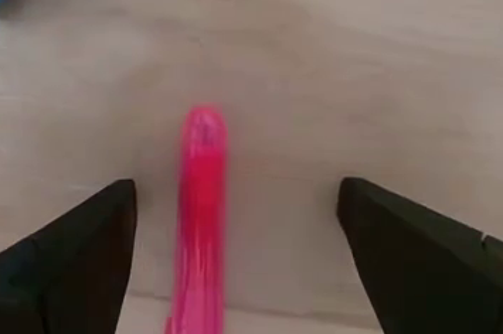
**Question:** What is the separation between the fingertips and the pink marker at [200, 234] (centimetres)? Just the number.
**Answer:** 1.3

